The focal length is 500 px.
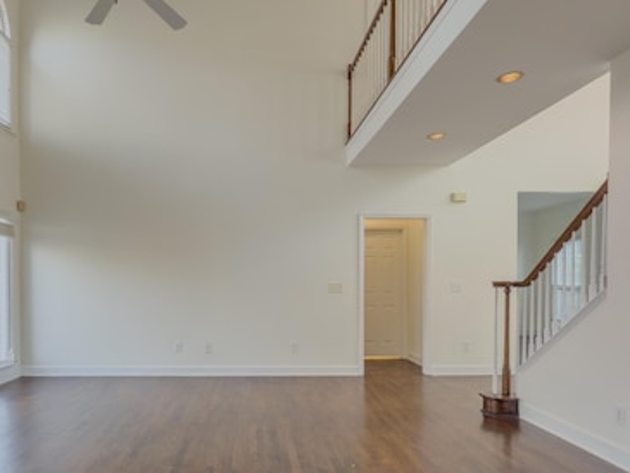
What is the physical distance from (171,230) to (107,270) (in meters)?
0.93

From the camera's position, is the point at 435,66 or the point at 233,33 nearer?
the point at 435,66

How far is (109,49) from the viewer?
6.09 metres

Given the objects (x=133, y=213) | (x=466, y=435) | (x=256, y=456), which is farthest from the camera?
(x=133, y=213)

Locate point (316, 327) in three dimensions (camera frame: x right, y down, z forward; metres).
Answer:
(-0.01, 1.15, 6.20)

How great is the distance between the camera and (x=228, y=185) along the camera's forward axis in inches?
244

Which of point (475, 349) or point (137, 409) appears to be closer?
point (137, 409)

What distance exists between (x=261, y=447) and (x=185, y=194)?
3.60 m

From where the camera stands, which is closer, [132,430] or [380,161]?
[132,430]

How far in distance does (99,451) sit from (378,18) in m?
4.82

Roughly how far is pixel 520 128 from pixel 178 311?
4.81 meters

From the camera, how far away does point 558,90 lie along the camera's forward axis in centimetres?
406

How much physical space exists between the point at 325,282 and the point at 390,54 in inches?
106

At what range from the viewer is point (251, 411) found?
14.3 ft

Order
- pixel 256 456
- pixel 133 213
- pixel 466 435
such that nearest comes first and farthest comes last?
pixel 256 456, pixel 466 435, pixel 133 213

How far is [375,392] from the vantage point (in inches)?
210

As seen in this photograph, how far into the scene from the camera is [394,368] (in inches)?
270

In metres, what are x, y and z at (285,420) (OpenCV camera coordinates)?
(-0.27, 1.58, 4.13)

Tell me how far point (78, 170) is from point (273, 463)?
14.8 feet

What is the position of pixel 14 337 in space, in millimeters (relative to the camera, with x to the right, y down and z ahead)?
(-3656, 1222, 5508)

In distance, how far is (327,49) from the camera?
257 inches

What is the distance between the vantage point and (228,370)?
5.97 meters

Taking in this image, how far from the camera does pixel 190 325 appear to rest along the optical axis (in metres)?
5.97
